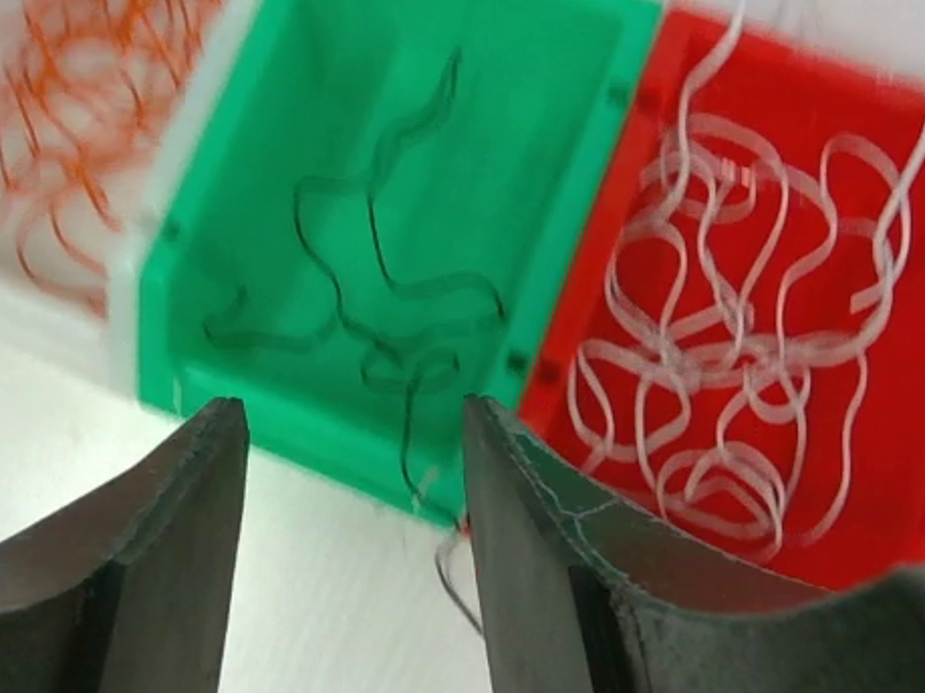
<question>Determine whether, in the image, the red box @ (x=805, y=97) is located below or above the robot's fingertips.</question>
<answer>In the image, the red box @ (x=805, y=97) is above the robot's fingertips.</answer>
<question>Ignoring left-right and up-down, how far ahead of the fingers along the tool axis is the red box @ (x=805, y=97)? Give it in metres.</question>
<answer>Approximately 0.142 metres.</answer>
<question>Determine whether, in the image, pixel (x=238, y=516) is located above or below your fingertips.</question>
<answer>In the image, pixel (x=238, y=516) is below the fingertips.</answer>
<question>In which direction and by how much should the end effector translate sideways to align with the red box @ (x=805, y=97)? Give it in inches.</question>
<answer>From here, 5.6 inches to the right.</answer>
